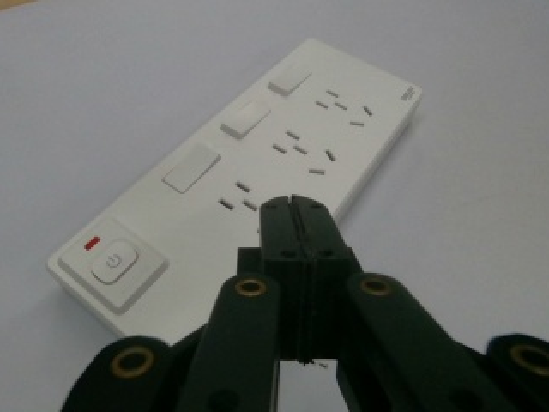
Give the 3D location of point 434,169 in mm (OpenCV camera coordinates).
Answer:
(97, -23, 233)

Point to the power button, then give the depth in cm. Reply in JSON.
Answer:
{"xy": [112, 261], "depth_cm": 14.9}

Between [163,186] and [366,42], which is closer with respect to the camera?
[163,186]

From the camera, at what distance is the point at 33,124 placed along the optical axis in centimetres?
22.0

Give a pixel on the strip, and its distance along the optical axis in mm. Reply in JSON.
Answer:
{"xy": [247, 162], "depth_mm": 189}

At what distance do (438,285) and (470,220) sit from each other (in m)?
0.05

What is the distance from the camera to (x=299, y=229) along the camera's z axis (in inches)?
3.76

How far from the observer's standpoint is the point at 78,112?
0.752ft

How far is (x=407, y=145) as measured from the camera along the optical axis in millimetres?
243

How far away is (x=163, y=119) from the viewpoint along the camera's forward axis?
23.3cm

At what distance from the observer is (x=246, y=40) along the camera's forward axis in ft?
0.94

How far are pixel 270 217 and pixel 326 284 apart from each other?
0.03 m

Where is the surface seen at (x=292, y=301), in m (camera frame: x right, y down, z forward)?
(0.004, 0.021, 0.081)

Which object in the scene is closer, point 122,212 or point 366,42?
point 122,212

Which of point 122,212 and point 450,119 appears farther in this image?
point 450,119

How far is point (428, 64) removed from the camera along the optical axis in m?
0.29

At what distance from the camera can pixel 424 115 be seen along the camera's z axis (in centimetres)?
26.0

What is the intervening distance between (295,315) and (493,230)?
0.18 m

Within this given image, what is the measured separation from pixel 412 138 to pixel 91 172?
0.20 meters
